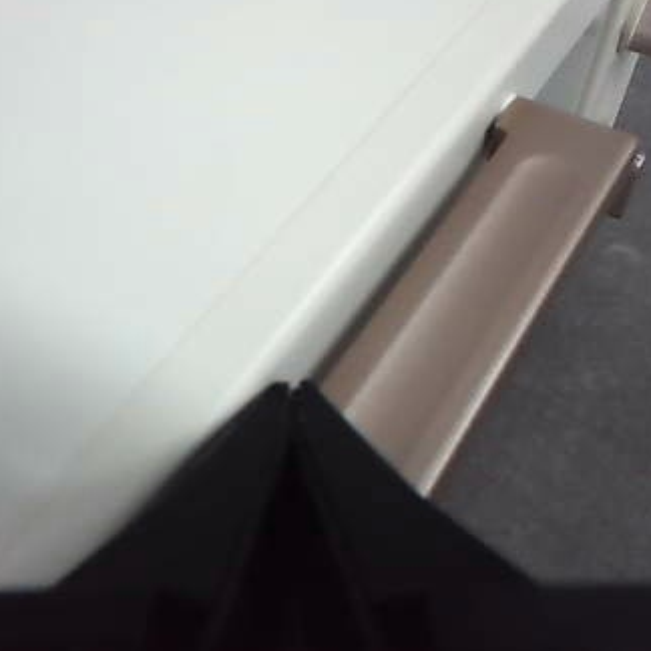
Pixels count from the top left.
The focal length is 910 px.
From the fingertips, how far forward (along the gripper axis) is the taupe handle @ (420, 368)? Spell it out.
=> one inch
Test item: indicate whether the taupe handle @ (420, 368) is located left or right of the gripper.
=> right
